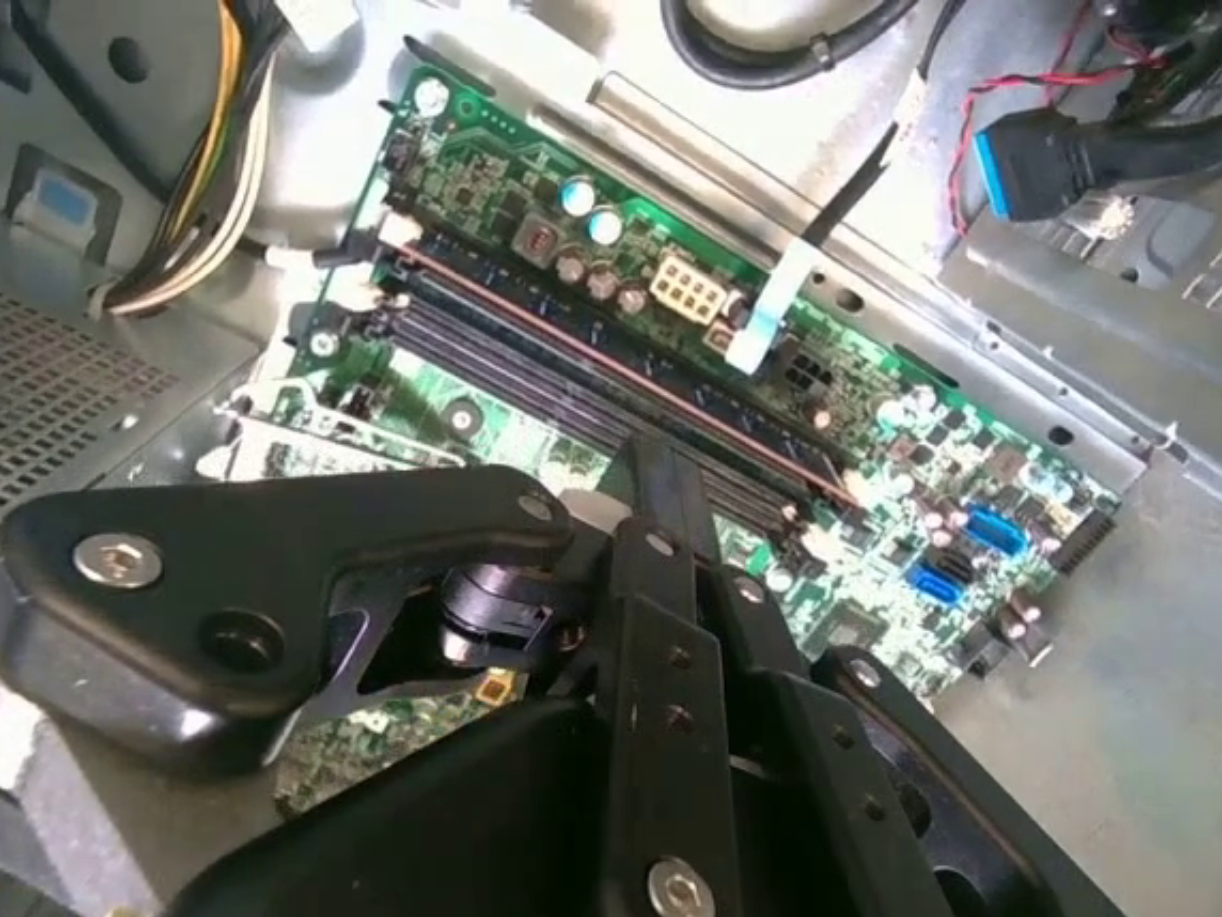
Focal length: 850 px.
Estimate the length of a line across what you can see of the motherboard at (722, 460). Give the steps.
True span ≈ 23.7 cm
Opposite edges: (336, 273), (1046, 617)
Span in pixels = √((1046 − 336)² + (617 − 273)²) = 789 px
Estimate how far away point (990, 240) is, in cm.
22.3
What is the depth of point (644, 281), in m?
0.227
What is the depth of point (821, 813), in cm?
7.9
